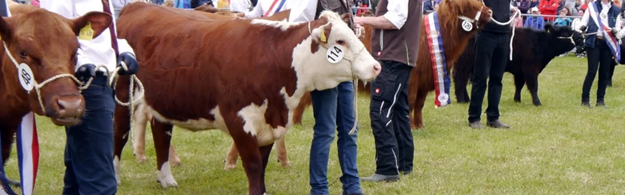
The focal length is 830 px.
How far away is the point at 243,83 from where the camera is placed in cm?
566

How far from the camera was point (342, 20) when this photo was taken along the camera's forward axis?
5563 millimetres

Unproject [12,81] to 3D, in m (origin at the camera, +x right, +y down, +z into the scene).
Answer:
(-1.26, -0.07, 3.64)

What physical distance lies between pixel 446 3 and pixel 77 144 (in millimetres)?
5988

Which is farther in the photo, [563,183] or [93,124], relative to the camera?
[563,183]

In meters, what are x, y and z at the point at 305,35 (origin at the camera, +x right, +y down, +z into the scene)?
(-0.04, -0.41, 5.49)

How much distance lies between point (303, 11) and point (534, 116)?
5.89 m

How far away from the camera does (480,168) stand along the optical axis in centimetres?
733

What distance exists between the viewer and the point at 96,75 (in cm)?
369

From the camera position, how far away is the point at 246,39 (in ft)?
18.9

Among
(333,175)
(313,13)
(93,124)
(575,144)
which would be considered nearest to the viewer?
(93,124)

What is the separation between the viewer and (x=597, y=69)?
1234 centimetres

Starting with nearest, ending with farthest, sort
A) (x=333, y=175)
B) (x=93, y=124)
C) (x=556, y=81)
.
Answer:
1. (x=93, y=124)
2. (x=333, y=175)
3. (x=556, y=81)

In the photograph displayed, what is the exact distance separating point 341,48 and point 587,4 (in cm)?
992

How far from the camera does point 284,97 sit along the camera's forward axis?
5.64 metres

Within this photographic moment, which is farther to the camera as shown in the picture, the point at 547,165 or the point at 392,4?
the point at 547,165

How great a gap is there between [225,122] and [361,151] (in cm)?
265

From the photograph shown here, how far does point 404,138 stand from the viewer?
6.98m

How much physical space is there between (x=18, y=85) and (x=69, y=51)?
279 mm

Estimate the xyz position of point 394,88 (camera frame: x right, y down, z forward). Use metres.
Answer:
(0.64, -0.07, 6.47)

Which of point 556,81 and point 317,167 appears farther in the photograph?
point 556,81

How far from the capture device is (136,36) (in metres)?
6.55

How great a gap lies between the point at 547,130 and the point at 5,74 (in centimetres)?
707
